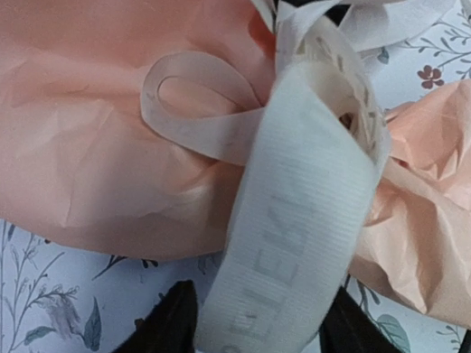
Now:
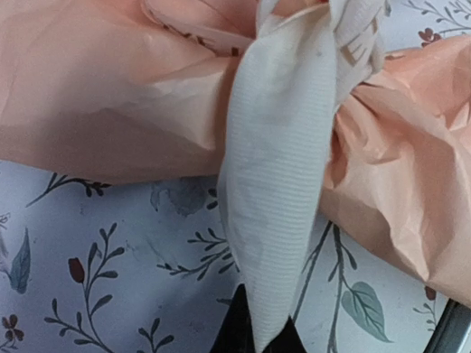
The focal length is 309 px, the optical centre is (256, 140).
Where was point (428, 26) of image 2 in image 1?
[426, 63]
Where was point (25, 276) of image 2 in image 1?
[98, 336]
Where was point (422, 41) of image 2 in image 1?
[422, 81]
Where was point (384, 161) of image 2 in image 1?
[378, 221]
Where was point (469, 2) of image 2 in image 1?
[465, 24]
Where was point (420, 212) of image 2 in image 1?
[414, 258]
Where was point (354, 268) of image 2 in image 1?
[377, 303]
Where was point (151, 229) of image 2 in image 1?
[201, 290]
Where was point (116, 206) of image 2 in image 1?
[170, 273]
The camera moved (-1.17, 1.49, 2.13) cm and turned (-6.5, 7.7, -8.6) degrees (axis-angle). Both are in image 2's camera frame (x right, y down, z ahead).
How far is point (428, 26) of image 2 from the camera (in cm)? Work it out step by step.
Match in image 1: (426, 63)
Lens distortion: too large to triangulate
Depth: about 15.9 cm
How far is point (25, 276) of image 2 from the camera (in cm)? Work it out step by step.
Match in image 1: (98, 336)
Lens distortion: too large to triangulate
Depth: about 10.5 cm
